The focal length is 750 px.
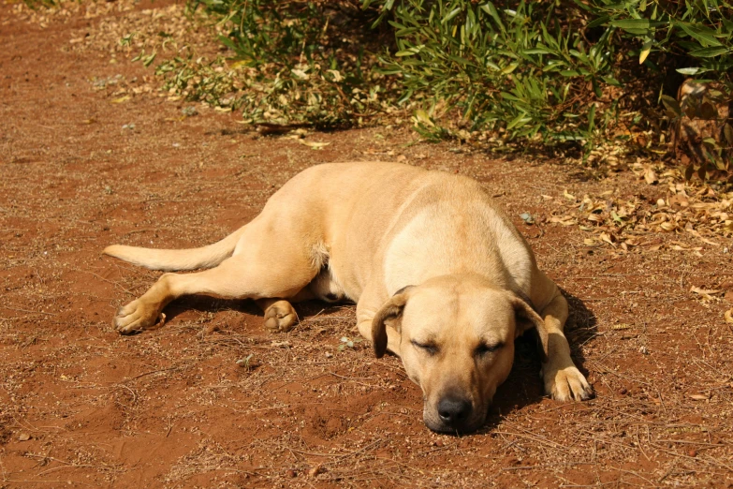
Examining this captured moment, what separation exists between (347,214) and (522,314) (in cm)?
185

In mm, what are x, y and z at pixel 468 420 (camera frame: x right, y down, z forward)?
(474, 816, 3496)

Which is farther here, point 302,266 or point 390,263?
point 302,266

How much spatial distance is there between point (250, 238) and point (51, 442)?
2.07 metres

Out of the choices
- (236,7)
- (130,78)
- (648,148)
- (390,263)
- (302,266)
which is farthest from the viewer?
(130,78)

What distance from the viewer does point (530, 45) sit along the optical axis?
6.93m

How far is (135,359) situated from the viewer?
181 inches

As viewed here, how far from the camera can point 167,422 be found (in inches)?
155

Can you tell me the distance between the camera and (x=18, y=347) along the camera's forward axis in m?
4.72

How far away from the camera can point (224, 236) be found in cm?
628

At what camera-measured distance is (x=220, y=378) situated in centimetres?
433

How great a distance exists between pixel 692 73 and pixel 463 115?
7.98 ft

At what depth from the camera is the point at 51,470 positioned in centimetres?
359

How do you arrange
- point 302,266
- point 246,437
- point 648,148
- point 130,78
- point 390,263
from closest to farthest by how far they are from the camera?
point 246,437, point 390,263, point 302,266, point 648,148, point 130,78

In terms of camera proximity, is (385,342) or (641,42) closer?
(385,342)

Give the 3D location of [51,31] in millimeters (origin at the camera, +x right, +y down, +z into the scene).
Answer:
(-5791, -3909, 13812)

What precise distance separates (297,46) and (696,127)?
4.76 metres

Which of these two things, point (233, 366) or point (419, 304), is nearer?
point (419, 304)

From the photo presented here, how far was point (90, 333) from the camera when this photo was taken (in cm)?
493

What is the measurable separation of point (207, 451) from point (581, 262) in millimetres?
3026

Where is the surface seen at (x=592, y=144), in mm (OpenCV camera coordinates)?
(2069, -915, 6902)

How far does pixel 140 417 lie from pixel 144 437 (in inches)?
7.6

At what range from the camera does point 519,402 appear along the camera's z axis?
385 centimetres
